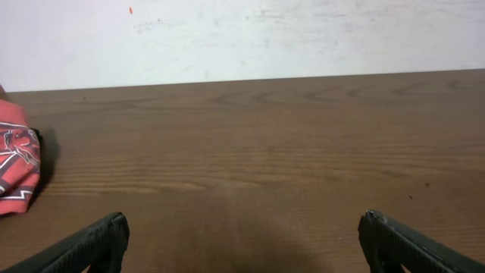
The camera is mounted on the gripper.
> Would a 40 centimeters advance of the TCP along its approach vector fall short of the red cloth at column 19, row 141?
no
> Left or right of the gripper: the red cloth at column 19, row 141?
Looks like left.
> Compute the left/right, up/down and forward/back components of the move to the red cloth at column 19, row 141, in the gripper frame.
Shift 30.0 centimeters left, 7.6 centimeters down and 21.7 centimeters forward.
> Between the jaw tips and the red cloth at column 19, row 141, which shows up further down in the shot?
In the shot, the jaw tips appear further down.
